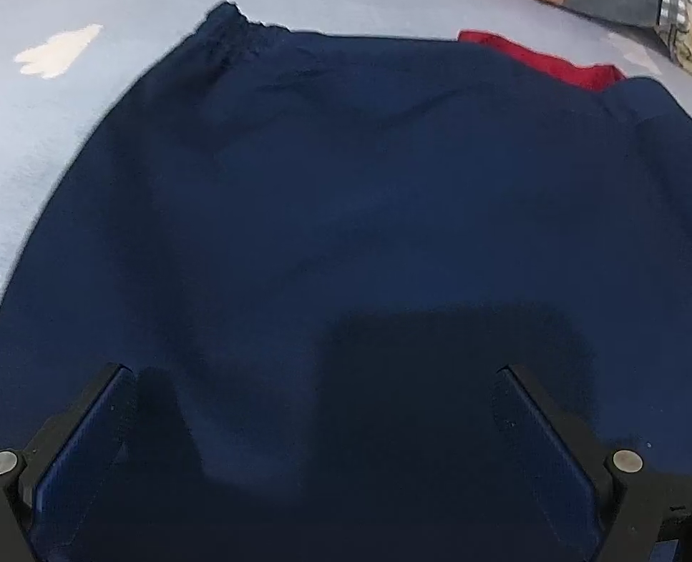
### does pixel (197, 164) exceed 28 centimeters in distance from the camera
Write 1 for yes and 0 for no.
0

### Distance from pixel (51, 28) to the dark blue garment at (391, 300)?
37.1 centimeters

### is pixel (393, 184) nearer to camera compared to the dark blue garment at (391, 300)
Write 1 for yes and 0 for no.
0

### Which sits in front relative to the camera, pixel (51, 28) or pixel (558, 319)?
Pixel (558, 319)

